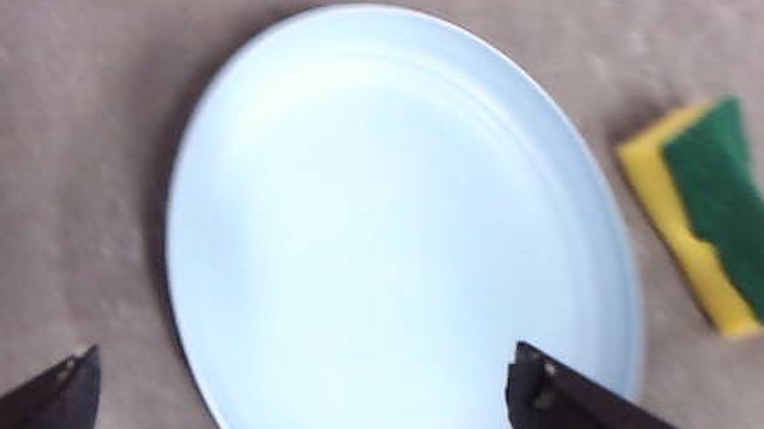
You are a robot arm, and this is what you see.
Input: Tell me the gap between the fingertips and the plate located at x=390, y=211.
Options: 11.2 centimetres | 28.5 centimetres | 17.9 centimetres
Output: 17.9 centimetres
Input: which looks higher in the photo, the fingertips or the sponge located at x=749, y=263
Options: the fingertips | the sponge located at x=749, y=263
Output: the sponge located at x=749, y=263
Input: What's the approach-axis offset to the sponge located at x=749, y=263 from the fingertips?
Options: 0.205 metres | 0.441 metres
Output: 0.205 metres
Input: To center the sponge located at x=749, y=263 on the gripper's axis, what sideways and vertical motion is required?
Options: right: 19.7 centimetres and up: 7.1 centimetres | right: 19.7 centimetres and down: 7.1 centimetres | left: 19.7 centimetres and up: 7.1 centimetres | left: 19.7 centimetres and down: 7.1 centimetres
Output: right: 19.7 centimetres and down: 7.1 centimetres
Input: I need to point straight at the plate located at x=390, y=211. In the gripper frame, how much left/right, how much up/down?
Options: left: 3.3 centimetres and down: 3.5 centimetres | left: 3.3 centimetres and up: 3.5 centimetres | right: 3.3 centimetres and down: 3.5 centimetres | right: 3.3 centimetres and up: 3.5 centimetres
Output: right: 3.3 centimetres and down: 3.5 centimetres
